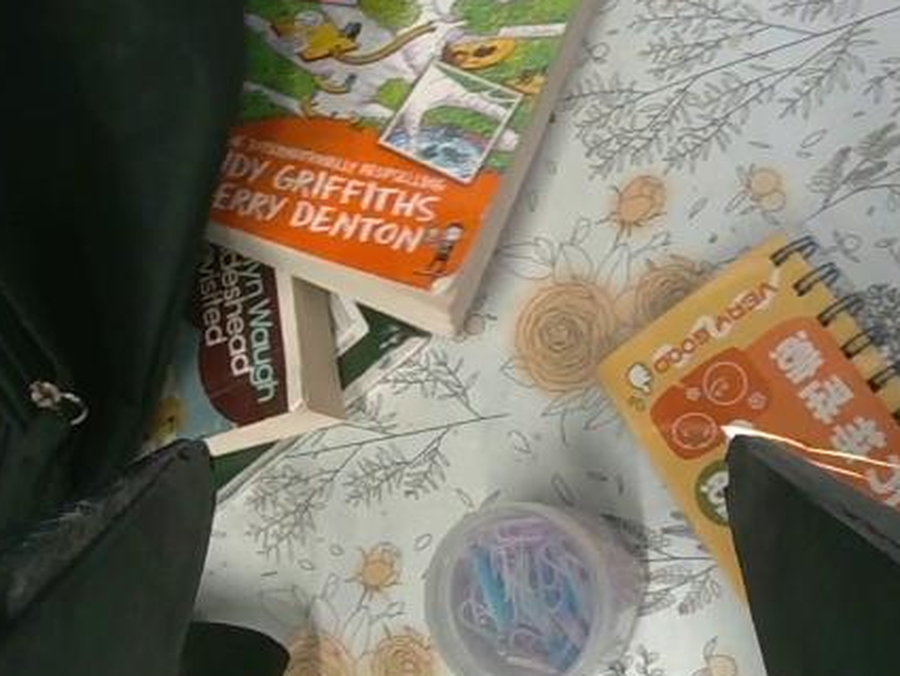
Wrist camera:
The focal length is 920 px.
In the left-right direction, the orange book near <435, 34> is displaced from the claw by 1.3 cm to the left.
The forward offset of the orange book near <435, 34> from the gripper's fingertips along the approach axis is 22.1 cm.
